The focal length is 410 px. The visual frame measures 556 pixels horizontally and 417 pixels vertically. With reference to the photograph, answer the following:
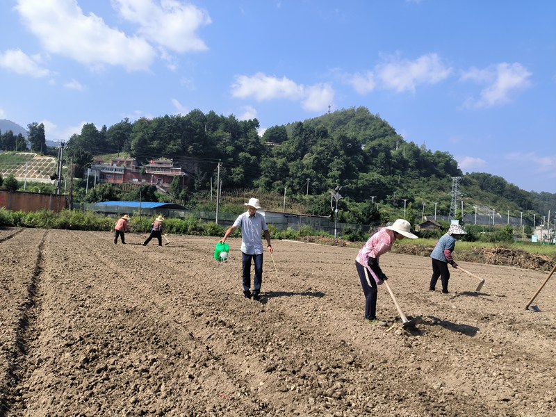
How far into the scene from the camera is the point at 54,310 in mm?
5746

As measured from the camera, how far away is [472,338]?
538 centimetres

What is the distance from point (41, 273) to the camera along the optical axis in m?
8.70

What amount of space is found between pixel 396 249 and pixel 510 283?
1488 centimetres

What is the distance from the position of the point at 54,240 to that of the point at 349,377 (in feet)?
56.3

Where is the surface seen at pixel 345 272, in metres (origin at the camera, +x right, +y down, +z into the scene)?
(1.88, 1.80, 11.39)

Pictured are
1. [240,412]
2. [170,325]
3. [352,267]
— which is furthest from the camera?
[352,267]

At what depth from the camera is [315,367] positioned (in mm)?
4047

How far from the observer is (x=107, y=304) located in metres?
6.11

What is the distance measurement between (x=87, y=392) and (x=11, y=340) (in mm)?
1658

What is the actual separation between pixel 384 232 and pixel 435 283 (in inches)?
157

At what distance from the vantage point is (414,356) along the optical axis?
177 inches

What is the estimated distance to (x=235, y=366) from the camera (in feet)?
13.3

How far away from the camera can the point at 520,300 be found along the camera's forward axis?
845 centimetres

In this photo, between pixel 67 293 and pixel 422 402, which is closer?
pixel 422 402

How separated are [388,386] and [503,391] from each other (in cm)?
107

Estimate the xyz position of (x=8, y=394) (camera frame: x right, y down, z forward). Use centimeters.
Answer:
(-223, 154, 337)

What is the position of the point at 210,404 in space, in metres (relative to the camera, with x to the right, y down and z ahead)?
(-0.54, 1.58, 3.29)

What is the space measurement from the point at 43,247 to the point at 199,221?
19426mm

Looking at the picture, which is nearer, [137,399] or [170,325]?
[137,399]

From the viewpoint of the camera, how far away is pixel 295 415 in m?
3.17

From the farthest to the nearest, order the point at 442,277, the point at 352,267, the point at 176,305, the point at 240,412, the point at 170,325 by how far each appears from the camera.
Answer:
the point at 352,267 → the point at 442,277 → the point at 176,305 → the point at 170,325 → the point at 240,412
